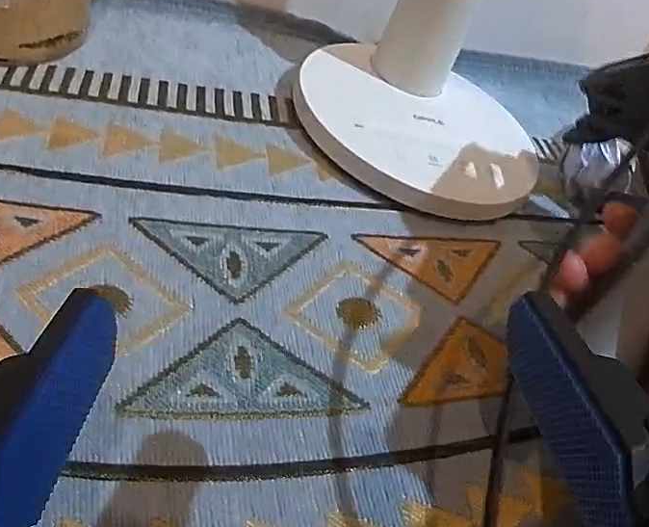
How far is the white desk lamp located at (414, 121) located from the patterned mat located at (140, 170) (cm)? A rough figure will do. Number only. 15
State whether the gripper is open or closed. The gripper is open, with its two jaws wide apart.
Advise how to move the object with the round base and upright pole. Grip the pole and keep it upright.
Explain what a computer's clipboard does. It temporarily holds copied or cut data so that it can be pasted elsewhere.
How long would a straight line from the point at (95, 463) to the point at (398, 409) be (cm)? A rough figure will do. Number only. 10
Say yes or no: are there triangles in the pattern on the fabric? Yes, there are.
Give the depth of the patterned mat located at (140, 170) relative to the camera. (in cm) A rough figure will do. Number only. 24
